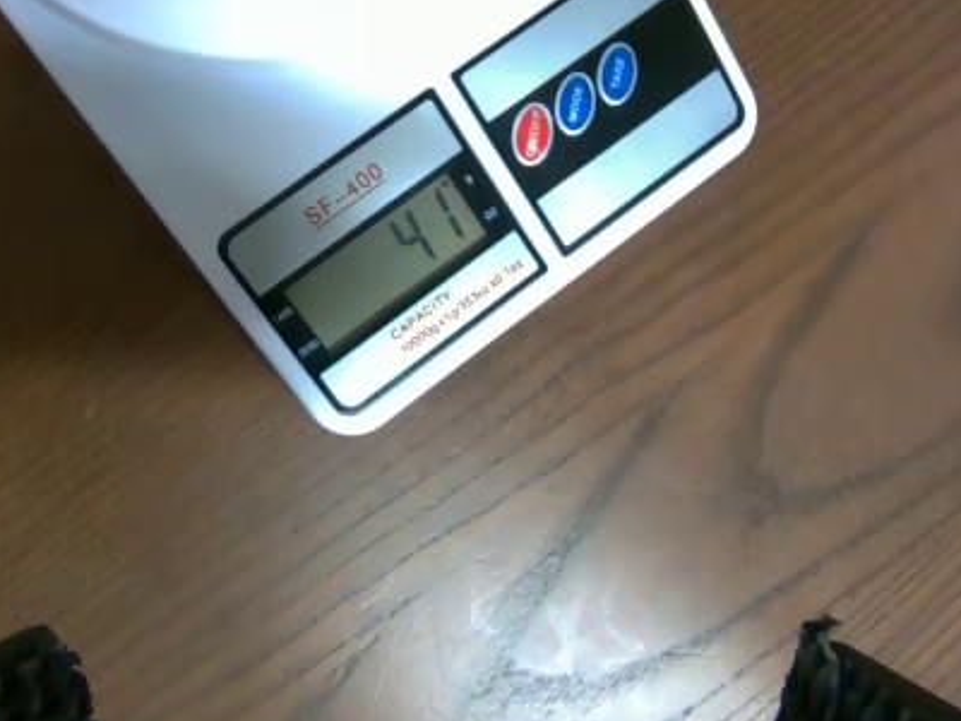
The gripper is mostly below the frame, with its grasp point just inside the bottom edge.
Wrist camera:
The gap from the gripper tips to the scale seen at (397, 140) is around 14.3 cm.
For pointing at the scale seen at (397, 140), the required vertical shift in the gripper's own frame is up.
